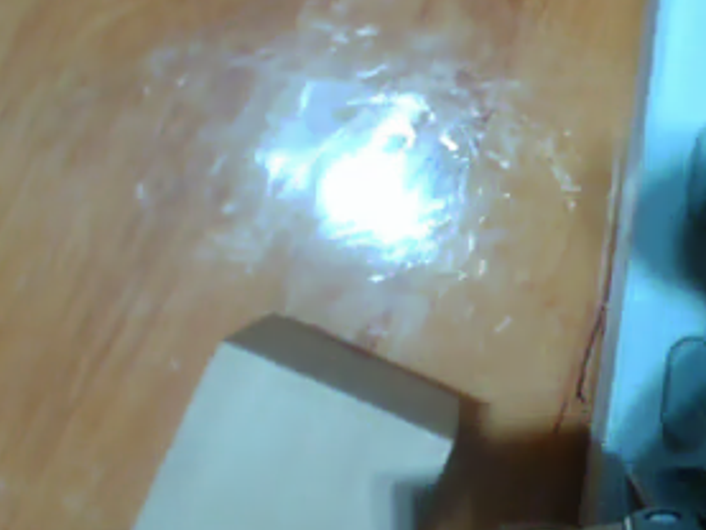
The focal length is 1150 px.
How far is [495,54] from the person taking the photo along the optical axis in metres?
0.26

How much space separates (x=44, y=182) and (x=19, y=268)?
0.02 metres

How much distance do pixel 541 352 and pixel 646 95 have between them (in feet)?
0.21

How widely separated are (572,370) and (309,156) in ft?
0.25

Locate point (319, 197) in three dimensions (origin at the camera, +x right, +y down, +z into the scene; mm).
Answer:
(-7, -15, 263)

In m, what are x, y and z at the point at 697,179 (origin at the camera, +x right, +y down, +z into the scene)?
(0.067, -0.017, 0.219)

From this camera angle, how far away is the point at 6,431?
0.27 m

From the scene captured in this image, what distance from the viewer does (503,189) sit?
25.8 centimetres

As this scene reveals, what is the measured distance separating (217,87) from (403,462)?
0.10 meters

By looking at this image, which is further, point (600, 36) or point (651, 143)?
point (600, 36)

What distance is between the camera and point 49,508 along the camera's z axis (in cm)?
27.4

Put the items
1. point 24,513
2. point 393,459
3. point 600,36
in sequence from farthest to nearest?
1. point 24,513
2. point 600,36
3. point 393,459

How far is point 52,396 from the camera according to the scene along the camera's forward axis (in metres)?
0.27

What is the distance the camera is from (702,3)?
0.22 metres

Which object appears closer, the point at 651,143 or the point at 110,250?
the point at 651,143

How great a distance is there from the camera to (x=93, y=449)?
272 millimetres

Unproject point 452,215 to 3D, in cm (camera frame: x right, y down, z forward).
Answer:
(2.2, -1.1, 26.0)

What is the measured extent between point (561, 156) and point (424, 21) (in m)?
0.04

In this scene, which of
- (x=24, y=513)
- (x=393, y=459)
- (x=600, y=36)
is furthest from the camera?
(x=24, y=513)

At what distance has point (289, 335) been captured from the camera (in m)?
0.25

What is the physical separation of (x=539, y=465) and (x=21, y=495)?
11.8cm

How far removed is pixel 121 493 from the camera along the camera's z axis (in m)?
0.27
